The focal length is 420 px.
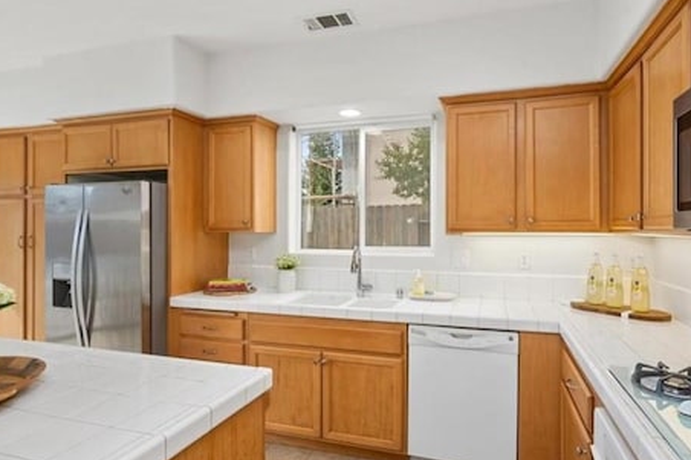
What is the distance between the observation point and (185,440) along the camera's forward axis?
3.43ft

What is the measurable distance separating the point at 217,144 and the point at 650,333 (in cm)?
298

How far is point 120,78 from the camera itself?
10.2 ft

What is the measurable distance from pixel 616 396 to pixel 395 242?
6.99 feet

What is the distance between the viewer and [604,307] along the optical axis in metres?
2.16

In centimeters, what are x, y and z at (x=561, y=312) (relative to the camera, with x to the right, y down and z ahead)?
(121, 46, 226)

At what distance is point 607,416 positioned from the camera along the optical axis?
3.92 ft

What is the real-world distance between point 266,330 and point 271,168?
132cm

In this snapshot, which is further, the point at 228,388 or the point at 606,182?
the point at 606,182

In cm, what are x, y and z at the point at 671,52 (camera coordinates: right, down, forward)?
(126, -68, 153)

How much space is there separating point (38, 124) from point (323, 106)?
2.47m

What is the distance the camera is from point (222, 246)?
11.6ft

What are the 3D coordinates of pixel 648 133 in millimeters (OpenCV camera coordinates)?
(1332, -422, 1750)

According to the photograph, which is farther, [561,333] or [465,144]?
[465,144]

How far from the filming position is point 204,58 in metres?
3.23

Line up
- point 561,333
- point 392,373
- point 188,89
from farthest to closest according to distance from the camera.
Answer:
point 188,89
point 392,373
point 561,333

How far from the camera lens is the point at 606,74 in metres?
2.19

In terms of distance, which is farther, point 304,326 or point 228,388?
point 304,326

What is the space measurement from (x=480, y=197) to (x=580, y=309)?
2.79ft

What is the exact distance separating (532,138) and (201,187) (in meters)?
2.38

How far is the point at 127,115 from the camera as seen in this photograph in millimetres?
3136

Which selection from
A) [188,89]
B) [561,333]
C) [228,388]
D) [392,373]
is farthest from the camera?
[188,89]

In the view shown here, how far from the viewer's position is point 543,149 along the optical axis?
2433mm
